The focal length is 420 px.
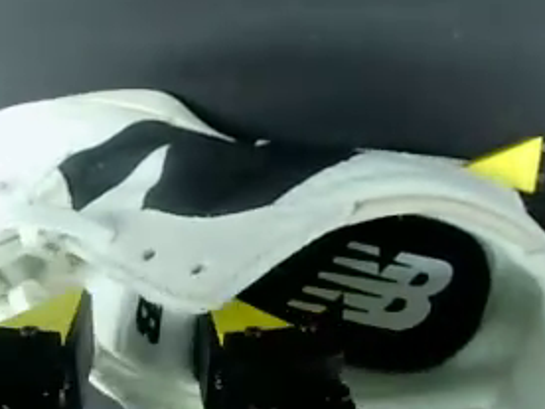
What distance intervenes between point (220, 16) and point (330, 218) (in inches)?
4.81

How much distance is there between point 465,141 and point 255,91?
4.00 inches

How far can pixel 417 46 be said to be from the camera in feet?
0.572

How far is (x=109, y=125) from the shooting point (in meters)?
0.148

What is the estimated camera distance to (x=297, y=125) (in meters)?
0.184

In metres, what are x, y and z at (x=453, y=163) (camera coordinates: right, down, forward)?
(0.085, -0.015, 0.180)

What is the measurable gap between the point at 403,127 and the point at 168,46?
0.116 metres

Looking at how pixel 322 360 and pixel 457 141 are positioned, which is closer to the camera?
pixel 322 360

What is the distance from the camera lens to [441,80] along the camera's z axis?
0.176 m

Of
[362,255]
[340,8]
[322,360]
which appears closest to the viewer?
[322,360]

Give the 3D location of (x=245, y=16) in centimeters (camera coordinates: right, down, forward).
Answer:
(-0.9, -8.5, 17.7)

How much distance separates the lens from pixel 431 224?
0.491ft

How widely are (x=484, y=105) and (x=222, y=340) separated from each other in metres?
0.158

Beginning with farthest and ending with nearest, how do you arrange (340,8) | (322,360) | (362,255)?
(340,8) > (362,255) > (322,360)

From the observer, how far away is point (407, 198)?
11.3 centimetres

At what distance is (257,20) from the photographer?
6.97 inches

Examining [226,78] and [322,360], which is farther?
[226,78]

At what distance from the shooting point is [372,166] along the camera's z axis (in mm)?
119

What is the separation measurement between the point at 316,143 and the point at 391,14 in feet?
0.225

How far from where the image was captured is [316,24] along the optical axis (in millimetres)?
176

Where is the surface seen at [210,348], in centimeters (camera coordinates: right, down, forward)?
(-1.3, 3.4, 9.3)

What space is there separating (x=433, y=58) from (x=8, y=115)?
193mm

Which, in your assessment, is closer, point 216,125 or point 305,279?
point 305,279
